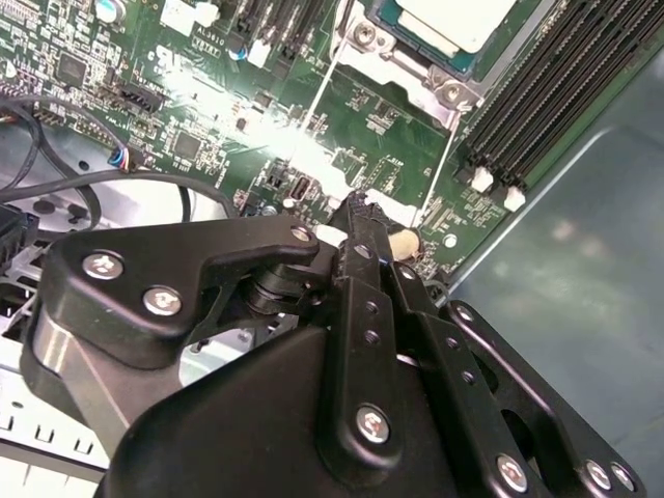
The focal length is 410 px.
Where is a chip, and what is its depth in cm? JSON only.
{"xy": [70, 73], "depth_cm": 18.6}
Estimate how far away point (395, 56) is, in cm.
17.3
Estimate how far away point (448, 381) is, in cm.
8.1
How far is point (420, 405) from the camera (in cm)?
8.1
